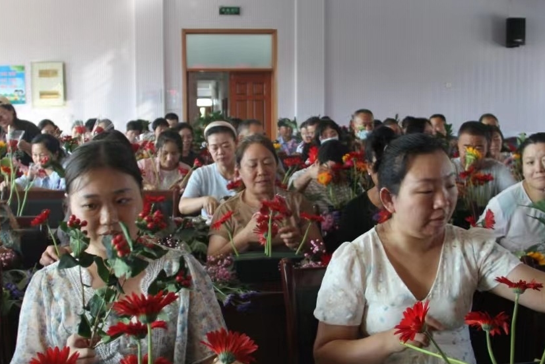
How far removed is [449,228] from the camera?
184cm

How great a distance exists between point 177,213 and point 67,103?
708cm

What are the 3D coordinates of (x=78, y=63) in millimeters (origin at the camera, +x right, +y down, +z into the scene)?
(-2763, -1676, 10487)

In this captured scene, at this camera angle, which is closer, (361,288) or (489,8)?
(361,288)

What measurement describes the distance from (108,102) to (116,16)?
1.21 meters

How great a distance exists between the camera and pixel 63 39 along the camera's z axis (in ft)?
34.3

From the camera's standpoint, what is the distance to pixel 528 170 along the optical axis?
3237 mm

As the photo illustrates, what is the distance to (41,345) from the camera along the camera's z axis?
59.5 inches

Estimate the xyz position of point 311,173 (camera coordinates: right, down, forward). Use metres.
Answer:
(0.21, -0.05, 4.00)

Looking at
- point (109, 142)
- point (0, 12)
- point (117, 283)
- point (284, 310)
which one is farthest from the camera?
point (0, 12)

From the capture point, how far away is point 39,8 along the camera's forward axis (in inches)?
409

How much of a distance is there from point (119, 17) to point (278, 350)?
9005mm

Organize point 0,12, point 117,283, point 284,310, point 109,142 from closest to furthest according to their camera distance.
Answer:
point 117,283 < point 109,142 < point 284,310 < point 0,12

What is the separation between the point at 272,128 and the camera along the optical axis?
36.1ft

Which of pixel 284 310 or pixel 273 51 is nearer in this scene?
pixel 284 310

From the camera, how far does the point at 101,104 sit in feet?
34.6

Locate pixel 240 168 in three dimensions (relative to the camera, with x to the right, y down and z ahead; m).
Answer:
(-0.14, -0.06, 3.23)

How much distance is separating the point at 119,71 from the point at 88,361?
979cm

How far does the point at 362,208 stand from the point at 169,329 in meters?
1.75

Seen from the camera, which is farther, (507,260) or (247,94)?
(247,94)

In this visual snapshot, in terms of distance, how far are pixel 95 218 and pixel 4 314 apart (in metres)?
0.38

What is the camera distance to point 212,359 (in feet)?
5.07

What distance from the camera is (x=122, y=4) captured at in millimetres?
10487
